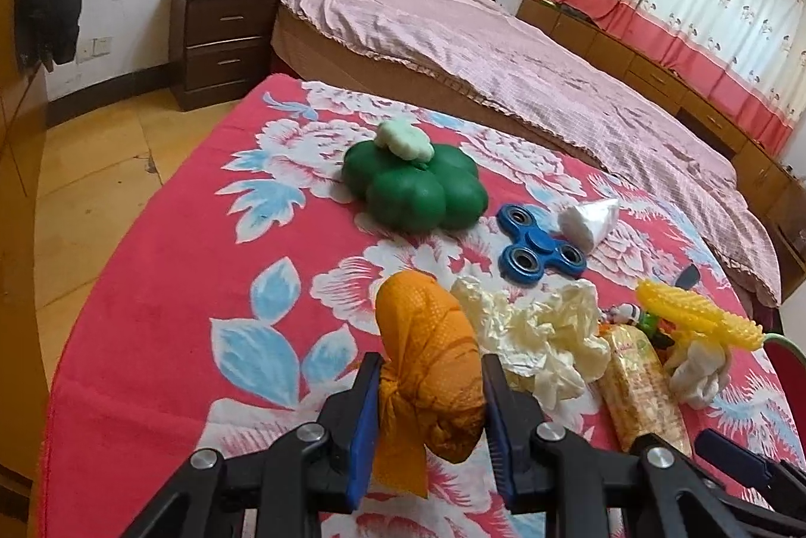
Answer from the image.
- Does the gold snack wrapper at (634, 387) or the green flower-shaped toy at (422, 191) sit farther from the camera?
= green flower-shaped toy
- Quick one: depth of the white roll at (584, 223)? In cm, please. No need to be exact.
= 25
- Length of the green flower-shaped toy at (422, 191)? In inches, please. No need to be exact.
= 4
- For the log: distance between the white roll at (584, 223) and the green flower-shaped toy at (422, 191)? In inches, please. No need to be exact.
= 5
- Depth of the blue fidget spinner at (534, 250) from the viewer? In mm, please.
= 233
